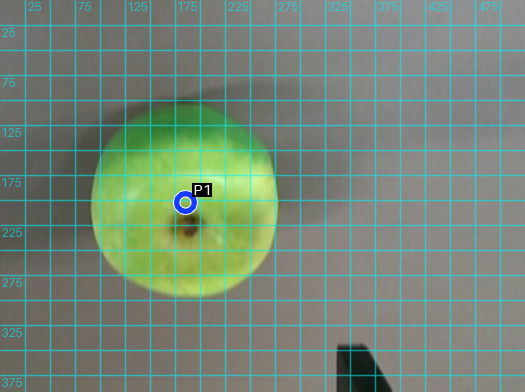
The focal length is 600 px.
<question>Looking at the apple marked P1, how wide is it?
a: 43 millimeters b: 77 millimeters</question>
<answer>b</answer>
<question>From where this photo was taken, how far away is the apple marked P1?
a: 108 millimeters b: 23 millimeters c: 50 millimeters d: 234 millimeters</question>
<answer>d</answer>
